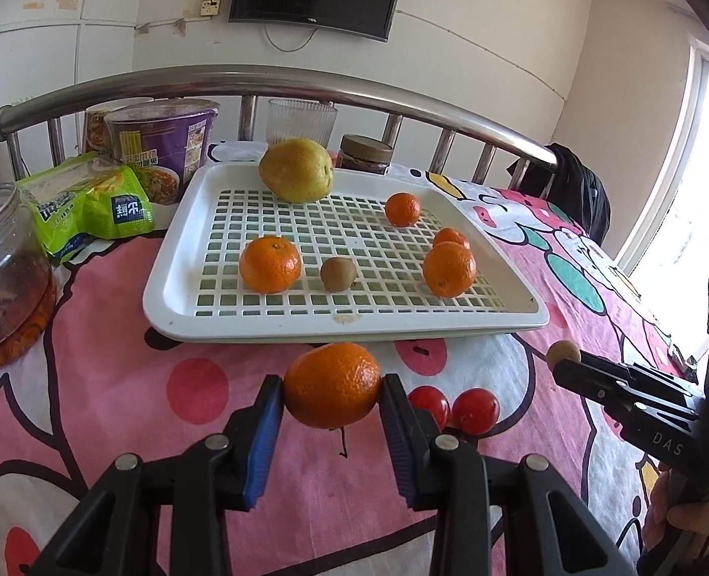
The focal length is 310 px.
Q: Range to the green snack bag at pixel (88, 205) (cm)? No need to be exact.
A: About 18 centimetres.
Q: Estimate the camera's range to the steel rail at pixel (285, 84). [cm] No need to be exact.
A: The camera is 45 centimetres from the steel rail at pixel (285, 84).
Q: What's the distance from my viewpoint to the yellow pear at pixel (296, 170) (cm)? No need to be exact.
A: Around 28 centimetres.
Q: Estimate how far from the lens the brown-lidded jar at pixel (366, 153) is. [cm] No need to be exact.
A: Around 37 centimetres.
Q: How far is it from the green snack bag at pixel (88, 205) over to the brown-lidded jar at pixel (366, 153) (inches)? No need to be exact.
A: About 13 inches, straight-line.
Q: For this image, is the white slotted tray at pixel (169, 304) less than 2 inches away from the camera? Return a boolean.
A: false
